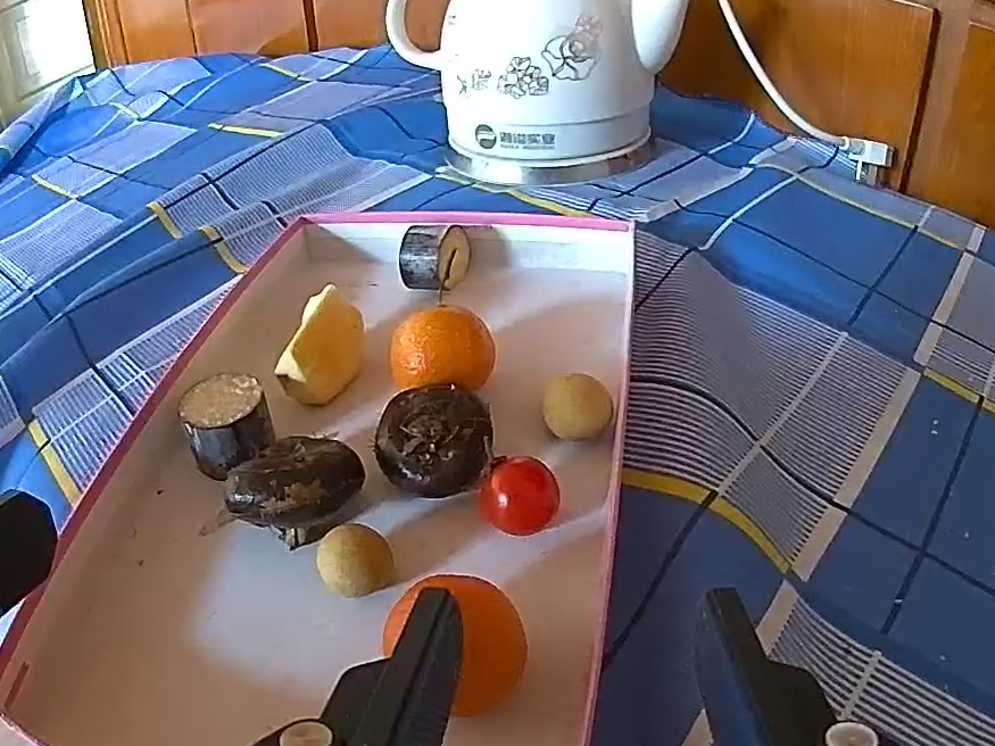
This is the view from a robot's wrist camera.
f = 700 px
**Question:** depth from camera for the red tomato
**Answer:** ~22.4 cm

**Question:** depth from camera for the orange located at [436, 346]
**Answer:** ~26.1 cm

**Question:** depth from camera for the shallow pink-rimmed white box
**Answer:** ~19.9 cm

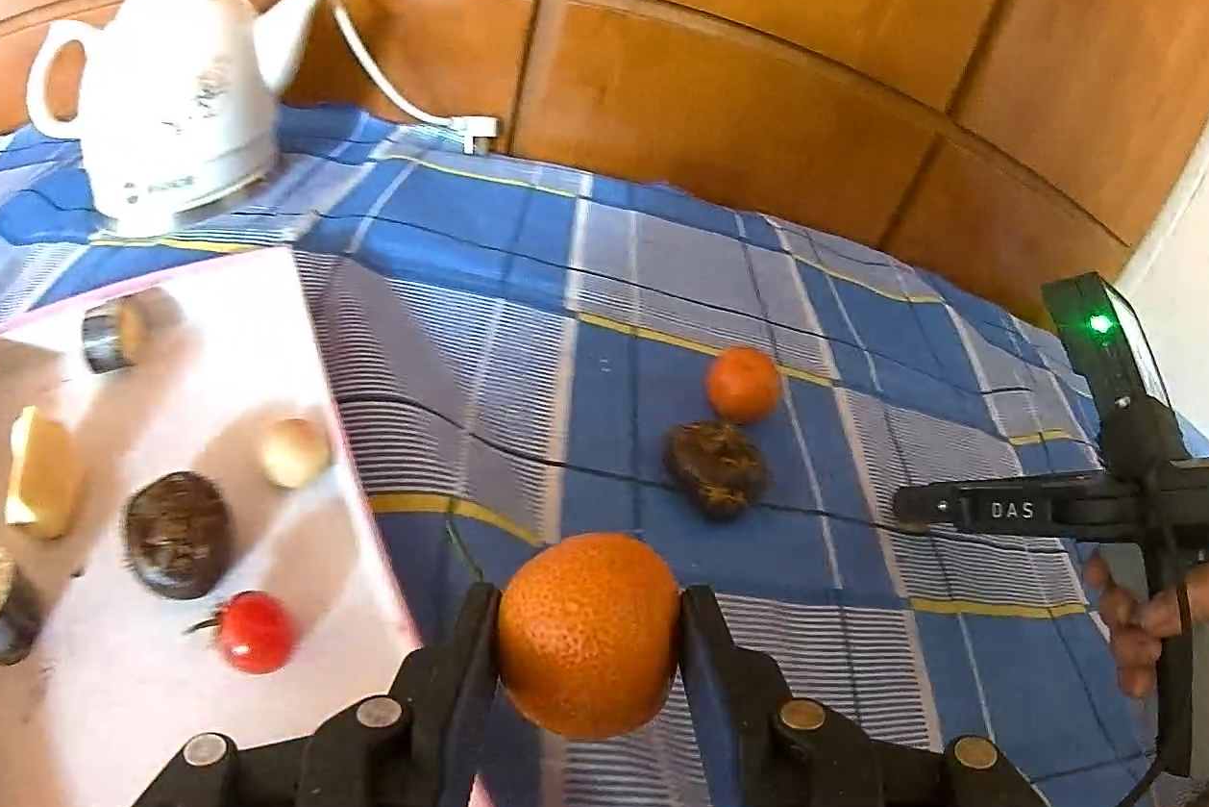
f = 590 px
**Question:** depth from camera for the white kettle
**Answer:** ~23.9 cm

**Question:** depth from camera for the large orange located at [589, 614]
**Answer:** ~9.8 cm

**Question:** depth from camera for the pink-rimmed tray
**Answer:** ~14.2 cm

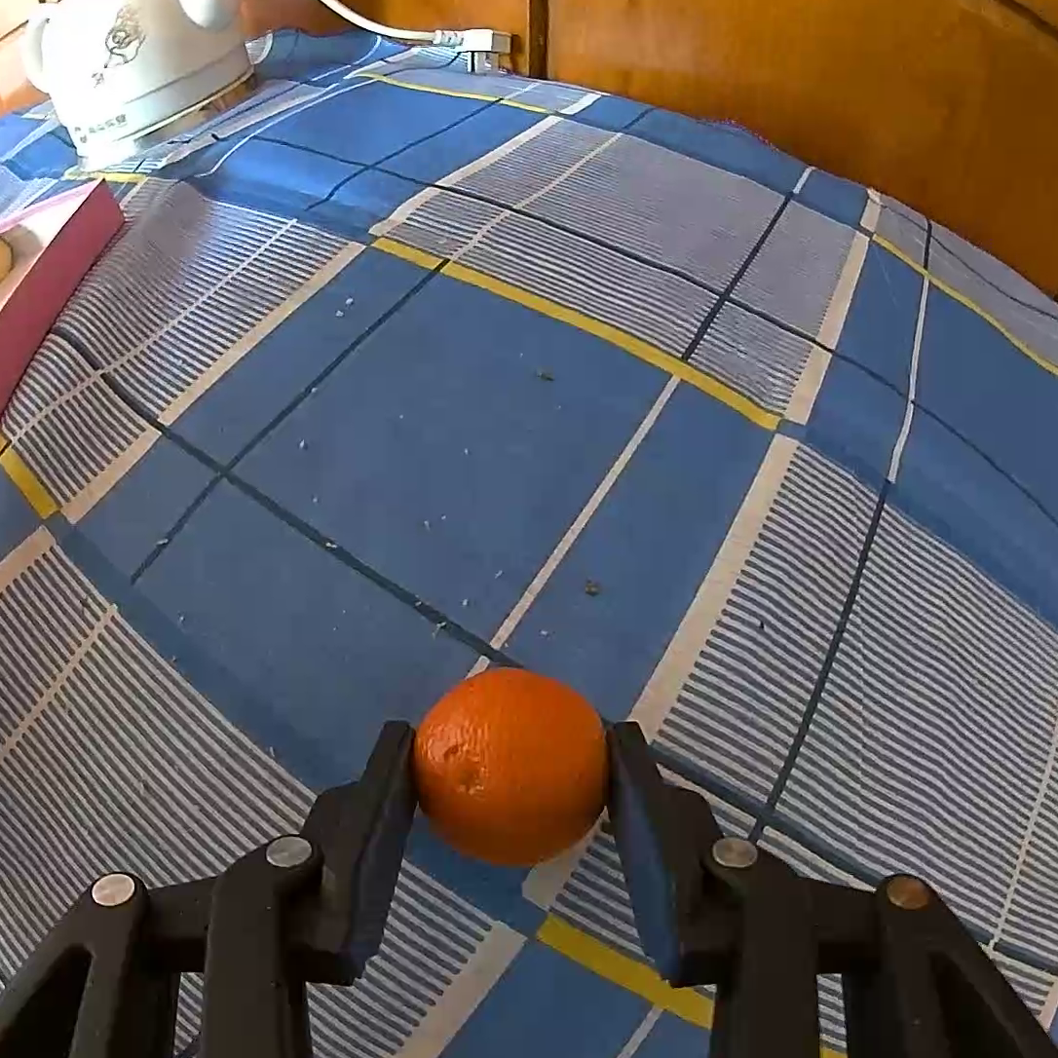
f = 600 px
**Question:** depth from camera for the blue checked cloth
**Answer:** ~18.0 cm

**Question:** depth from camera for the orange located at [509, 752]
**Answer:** ~10.0 cm

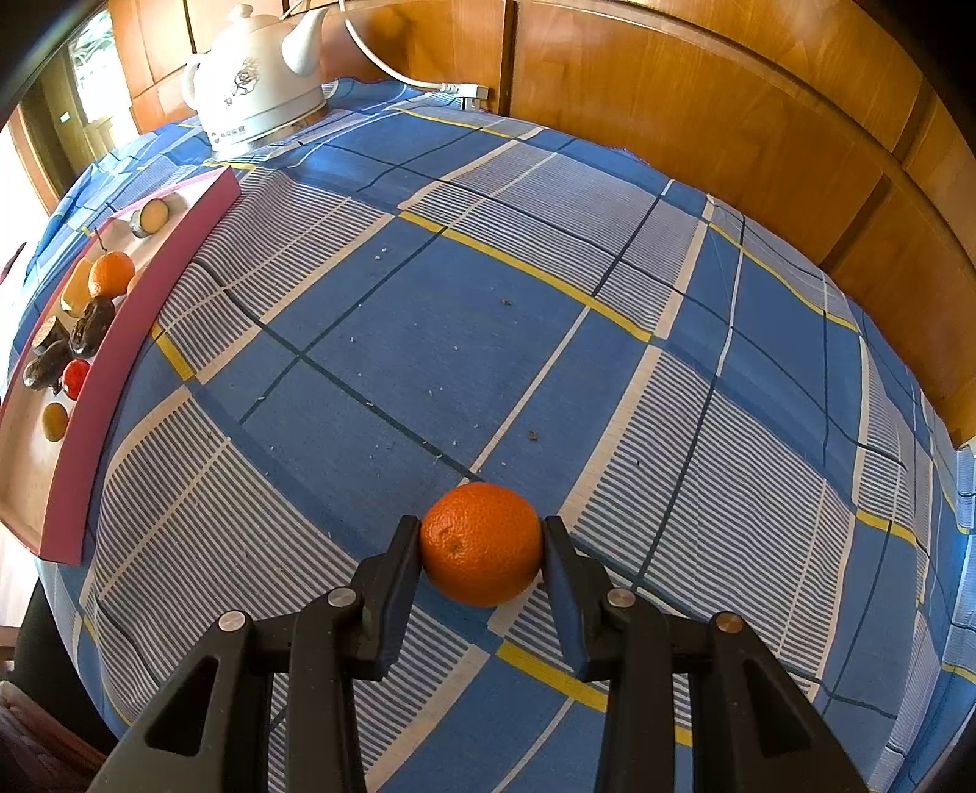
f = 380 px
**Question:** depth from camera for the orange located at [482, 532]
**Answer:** ~10.0 cm

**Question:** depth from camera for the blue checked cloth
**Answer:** ~17.6 cm

